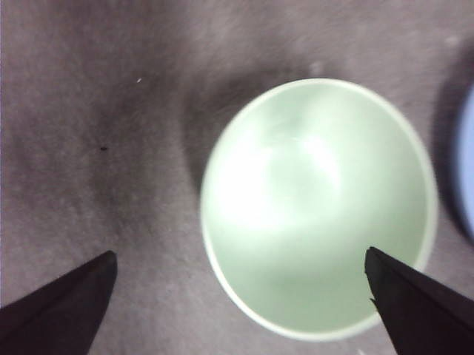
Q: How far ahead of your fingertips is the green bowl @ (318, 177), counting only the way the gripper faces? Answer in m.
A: 0.118 metres in the pointing direction.
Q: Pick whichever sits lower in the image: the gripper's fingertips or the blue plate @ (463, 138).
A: In the image, the gripper's fingertips appear lower than the blue plate @ (463, 138).
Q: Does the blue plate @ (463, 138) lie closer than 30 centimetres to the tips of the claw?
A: Yes.
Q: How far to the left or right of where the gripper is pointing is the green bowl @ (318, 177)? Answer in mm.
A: Best guess: 53 millimetres right.
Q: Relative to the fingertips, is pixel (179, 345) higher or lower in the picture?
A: In the picture, pixel (179, 345) appears lower than the fingertips.
